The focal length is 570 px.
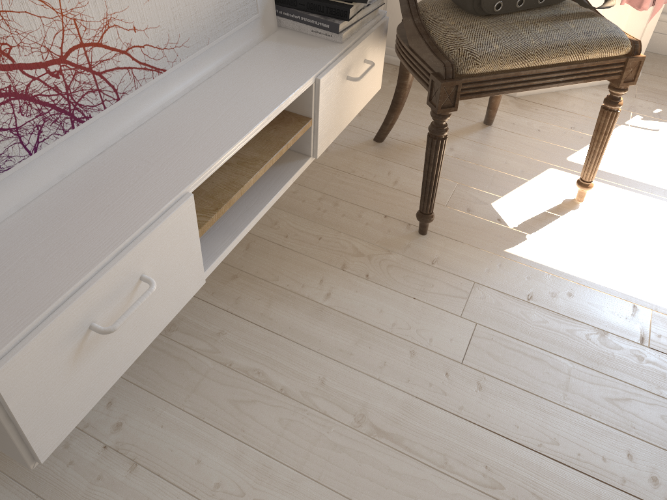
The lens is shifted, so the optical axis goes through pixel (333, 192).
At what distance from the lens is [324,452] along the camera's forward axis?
0.99 meters

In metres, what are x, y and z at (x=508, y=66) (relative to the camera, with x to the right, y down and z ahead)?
(0.36, -0.26, 1.20)

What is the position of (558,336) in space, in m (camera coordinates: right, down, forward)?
(0.47, 0.30, 1.20)

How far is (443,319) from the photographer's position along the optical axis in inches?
48.1

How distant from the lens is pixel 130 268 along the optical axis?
750 millimetres

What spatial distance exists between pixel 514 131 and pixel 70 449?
4.77 feet

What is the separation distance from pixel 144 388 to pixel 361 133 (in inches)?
38.6

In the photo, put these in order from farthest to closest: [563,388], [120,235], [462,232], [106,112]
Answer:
[462,232] > [563,388] > [106,112] > [120,235]

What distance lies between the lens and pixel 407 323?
121 cm

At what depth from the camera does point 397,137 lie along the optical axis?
1750 mm

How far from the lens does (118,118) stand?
909 millimetres

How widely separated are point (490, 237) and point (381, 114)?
60 cm

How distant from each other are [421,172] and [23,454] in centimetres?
118

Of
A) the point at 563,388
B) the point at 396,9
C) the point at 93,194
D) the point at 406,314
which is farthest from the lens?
the point at 396,9

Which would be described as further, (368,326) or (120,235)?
(368,326)

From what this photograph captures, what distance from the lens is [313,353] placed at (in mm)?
1143

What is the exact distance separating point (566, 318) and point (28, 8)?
114cm

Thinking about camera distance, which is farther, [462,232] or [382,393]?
[462,232]

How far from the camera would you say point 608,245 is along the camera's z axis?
4.67 ft

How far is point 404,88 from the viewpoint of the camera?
1563mm

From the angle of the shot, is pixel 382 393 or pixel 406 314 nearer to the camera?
pixel 382 393

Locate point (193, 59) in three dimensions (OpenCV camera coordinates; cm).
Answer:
(-25, -24, 104)

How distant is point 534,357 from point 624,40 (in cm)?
72
